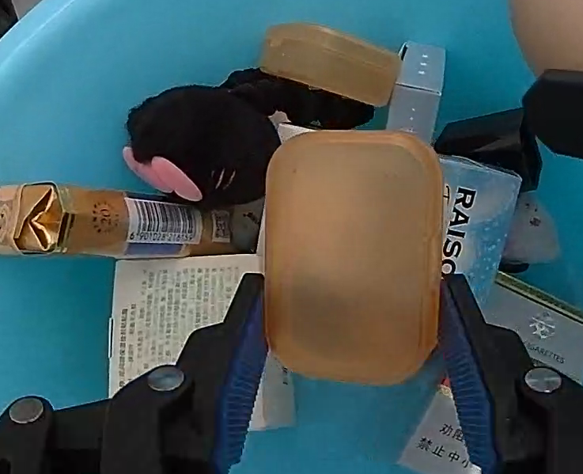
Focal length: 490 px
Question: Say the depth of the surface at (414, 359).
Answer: 10.8 cm.

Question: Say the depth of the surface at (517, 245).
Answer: 19.2 cm.

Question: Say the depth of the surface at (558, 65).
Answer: 8.7 cm.

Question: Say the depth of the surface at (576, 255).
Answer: 19.2 cm.

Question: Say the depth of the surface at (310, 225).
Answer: 10.9 cm.

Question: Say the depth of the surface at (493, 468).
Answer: 6.8 cm.

